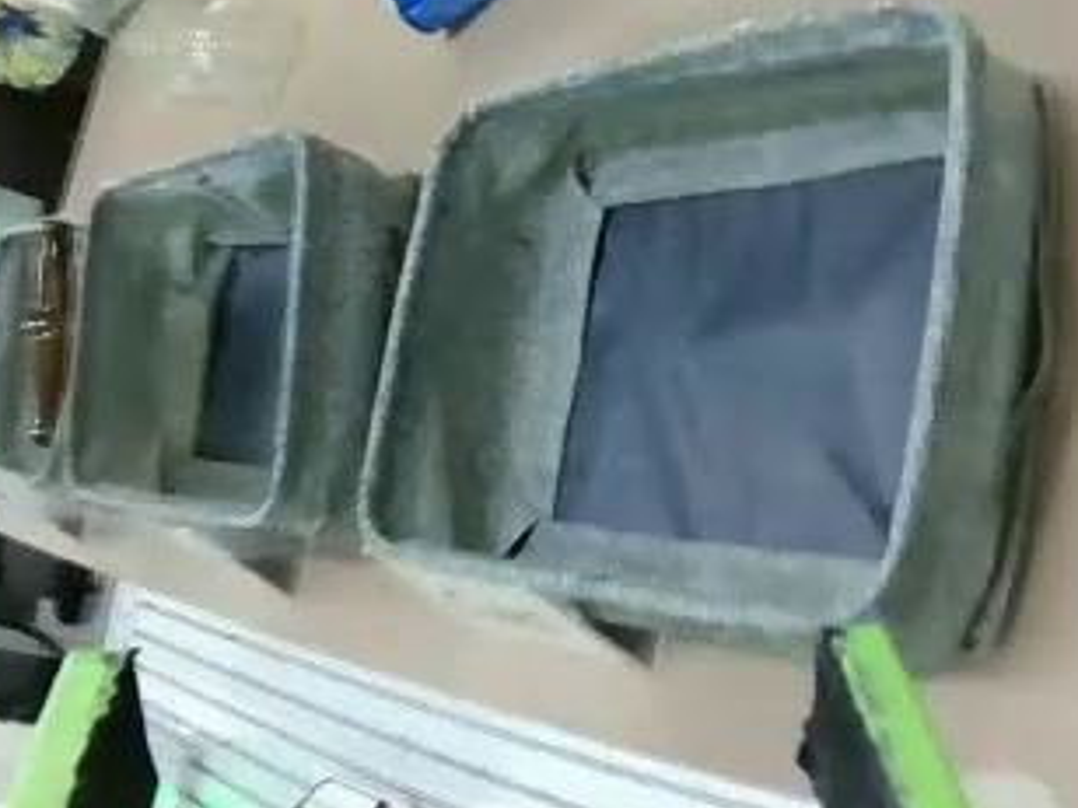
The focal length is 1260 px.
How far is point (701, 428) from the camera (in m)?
0.534
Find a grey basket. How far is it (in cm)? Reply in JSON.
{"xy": [505, 421], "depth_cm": 61.7}
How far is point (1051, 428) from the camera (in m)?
0.412
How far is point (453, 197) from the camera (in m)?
0.608
